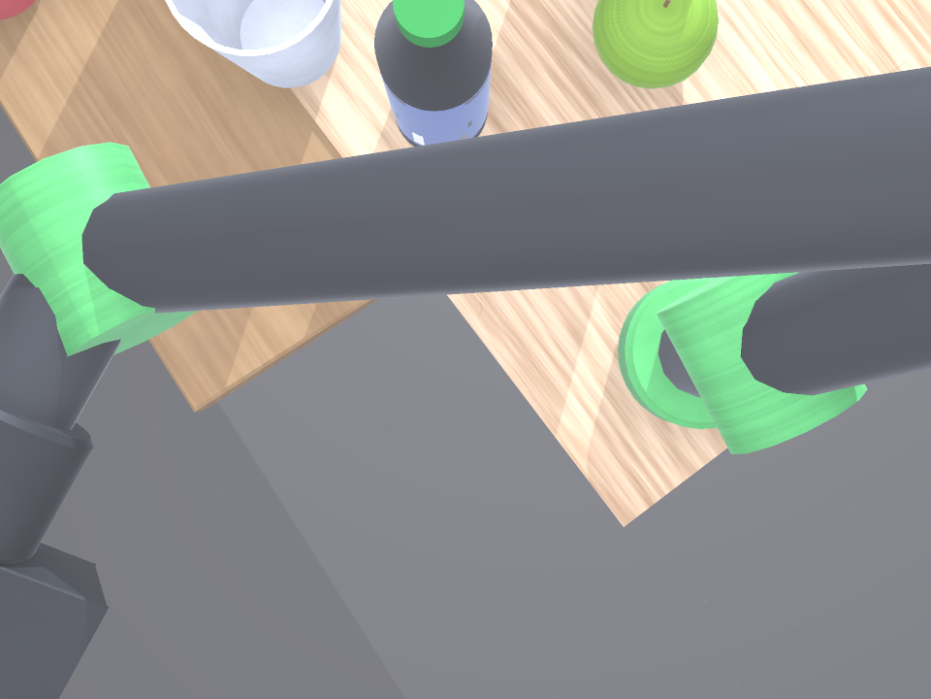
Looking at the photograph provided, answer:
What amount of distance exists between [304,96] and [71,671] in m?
0.345

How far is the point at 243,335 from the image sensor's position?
607mm

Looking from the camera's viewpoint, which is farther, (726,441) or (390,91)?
(390,91)

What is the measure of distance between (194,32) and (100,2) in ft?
0.495

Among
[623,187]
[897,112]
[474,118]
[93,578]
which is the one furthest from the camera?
[474,118]

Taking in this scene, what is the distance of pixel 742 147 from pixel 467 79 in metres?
0.230

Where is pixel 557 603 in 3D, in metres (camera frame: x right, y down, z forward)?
(0.133, 0.368, 1.474)

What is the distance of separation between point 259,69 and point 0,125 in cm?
111.9

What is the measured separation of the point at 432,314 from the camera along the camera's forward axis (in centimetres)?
147.9

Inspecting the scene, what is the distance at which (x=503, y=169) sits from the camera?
0.305 meters

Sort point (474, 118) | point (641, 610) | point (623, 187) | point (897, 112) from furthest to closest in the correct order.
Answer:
point (641, 610), point (474, 118), point (623, 187), point (897, 112)

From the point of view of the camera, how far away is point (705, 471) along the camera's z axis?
1475 mm

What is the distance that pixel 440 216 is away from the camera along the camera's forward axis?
1.034 feet

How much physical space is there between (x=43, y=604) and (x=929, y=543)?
1364 millimetres

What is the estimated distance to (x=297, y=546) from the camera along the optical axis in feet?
4.846

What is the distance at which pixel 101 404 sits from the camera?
4.857ft

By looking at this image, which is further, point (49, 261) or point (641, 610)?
point (641, 610)

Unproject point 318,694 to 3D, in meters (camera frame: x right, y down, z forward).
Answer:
(-0.213, 0.500, 1.475)

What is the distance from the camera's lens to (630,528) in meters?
1.475

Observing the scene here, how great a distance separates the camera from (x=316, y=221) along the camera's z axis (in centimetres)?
34.0

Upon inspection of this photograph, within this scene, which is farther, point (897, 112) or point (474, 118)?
point (474, 118)

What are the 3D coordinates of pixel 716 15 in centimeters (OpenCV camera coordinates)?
(13.7, -18.3, 55.6)

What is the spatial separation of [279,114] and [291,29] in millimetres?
50
